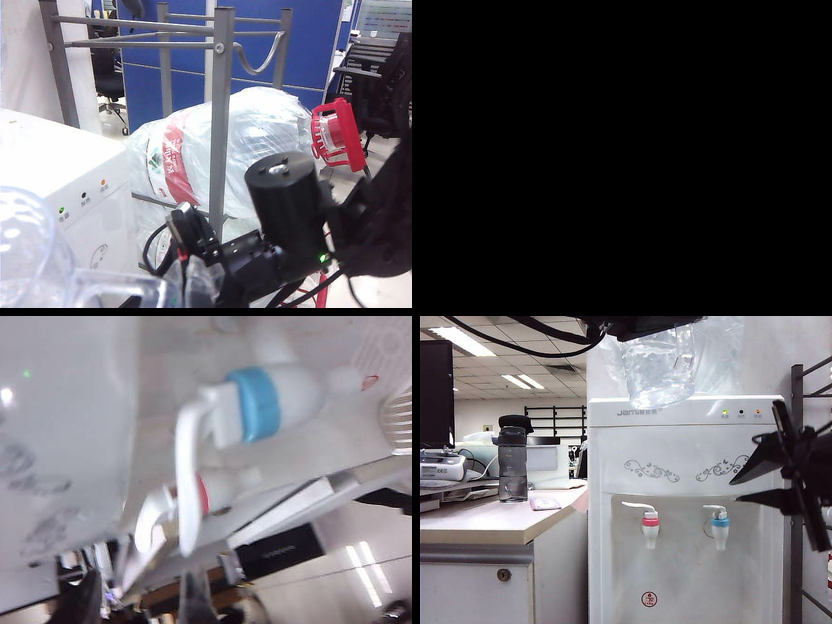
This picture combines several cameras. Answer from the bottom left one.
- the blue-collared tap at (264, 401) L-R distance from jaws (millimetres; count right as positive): 35
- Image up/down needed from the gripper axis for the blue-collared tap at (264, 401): up
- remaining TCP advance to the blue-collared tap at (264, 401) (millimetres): 51
